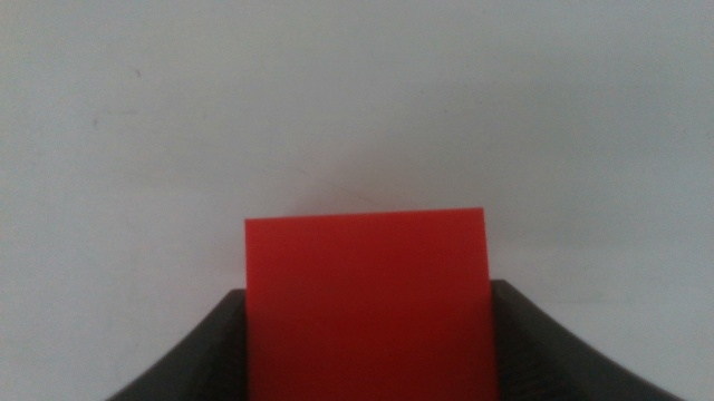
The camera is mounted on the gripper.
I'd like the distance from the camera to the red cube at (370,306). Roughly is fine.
4 in.
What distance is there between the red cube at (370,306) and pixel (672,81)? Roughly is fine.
5 in.
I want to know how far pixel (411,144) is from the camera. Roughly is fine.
7 in.
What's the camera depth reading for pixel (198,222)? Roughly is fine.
6 in.
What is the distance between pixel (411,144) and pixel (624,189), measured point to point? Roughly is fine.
3 in.
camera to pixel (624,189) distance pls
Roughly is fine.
7 in.
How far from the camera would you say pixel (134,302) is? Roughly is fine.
6 in.
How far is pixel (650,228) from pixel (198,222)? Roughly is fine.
6 in.
